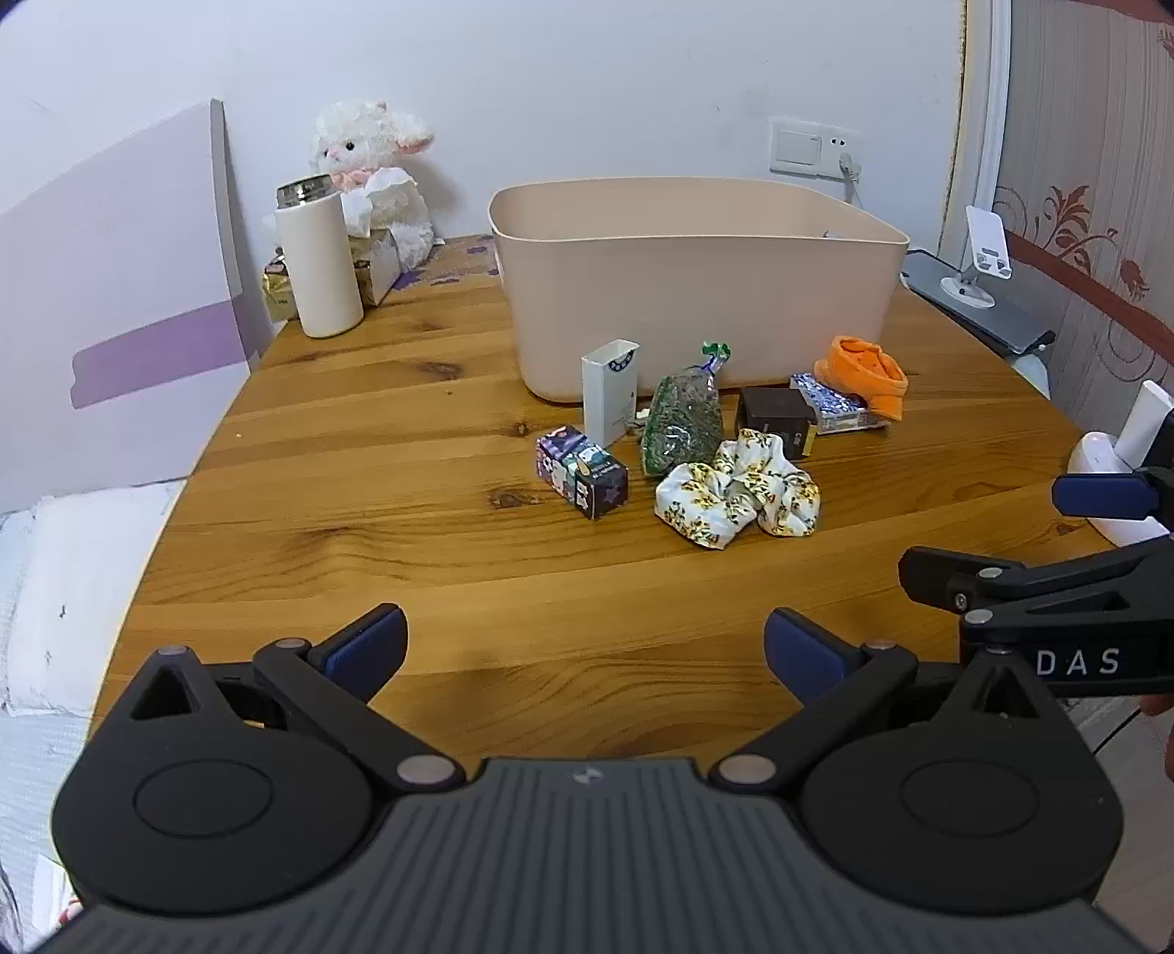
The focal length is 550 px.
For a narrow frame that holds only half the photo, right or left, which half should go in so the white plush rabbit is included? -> left
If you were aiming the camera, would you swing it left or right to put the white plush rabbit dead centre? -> left
